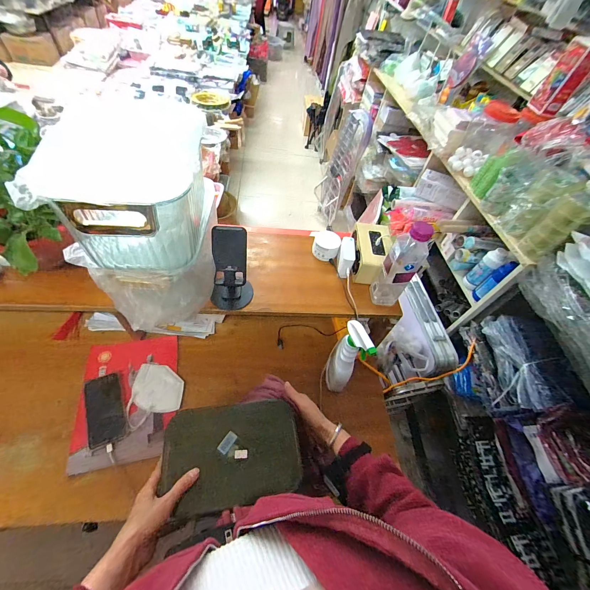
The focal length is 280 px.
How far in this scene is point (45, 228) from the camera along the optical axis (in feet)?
1.75

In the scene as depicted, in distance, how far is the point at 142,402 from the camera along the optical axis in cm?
65.5

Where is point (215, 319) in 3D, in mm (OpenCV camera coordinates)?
(-230, 71, 821)

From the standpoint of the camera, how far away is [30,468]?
573mm

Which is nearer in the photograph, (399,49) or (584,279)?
(584,279)

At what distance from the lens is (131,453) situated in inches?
23.72

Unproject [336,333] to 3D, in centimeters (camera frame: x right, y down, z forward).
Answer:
(12.2, 11.2, 82.6)

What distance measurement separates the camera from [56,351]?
71.7cm

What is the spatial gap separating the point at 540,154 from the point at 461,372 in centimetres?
82.3

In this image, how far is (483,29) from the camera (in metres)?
1.75

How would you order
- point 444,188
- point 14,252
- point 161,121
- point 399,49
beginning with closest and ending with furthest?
1. point 14,252
2. point 444,188
3. point 161,121
4. point 399,49

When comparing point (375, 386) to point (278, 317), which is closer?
point (375, 386)

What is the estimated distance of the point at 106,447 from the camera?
1.960 feet

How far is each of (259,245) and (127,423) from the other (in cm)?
50.8

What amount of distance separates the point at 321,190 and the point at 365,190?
1.583ft

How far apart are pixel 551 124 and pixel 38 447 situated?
1604mm

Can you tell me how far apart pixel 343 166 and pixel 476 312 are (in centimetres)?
147.5

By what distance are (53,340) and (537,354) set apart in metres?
1.36

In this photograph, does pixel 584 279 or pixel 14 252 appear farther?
pixel 584 279

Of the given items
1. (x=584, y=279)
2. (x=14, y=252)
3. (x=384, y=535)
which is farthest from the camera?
(x=584, y=279)

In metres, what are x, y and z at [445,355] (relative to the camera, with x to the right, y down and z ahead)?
(0.576, 0.230, 1.081)

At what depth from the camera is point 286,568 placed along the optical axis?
0.839 ft

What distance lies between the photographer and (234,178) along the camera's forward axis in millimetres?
2703
